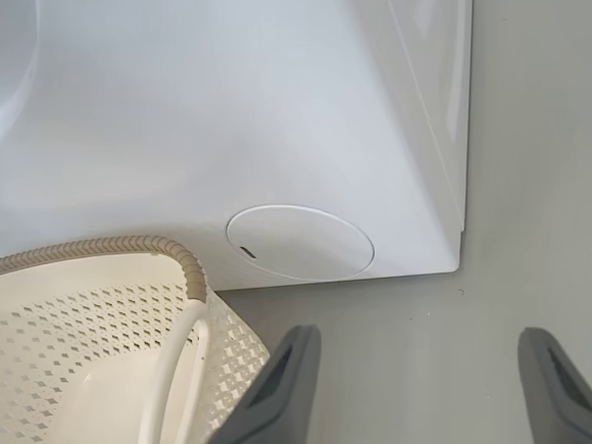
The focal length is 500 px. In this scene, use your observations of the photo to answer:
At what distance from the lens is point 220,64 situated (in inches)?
9.41

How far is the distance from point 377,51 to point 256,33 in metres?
0.052

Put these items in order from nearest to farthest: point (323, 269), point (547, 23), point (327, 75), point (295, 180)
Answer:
1. point (327, 75)
2. point (295, 180)
3. point (323, 269)
4. point (547, 23)

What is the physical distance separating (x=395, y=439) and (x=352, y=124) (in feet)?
0.714

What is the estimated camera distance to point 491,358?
1.071 ft

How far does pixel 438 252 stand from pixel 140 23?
0.737 feet

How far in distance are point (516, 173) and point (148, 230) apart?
292mm

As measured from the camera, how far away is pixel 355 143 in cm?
26.5

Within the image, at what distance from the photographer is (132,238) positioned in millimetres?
365

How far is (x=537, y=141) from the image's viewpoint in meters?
0.405

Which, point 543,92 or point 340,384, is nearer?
point 340,384

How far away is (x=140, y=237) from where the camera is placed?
36.0cm

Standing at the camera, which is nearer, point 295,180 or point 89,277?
point 295,180

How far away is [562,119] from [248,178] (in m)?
0.282

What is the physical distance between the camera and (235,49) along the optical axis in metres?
0.230

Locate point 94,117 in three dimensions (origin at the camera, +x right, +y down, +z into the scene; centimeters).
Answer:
(-10.2, -5.4, 28.7)

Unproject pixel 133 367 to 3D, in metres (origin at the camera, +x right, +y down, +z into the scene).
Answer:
(-0.147, 0.135, 0.488)

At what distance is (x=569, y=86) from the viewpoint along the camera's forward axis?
0.419m

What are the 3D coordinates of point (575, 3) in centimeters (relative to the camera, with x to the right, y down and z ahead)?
(27.9, -22.3, 46.7)

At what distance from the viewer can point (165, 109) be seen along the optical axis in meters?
0.271

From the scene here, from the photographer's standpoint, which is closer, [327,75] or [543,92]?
[327,75]

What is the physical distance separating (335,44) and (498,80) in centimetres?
30.9

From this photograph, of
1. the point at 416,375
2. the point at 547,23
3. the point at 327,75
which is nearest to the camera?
the point at 327,75
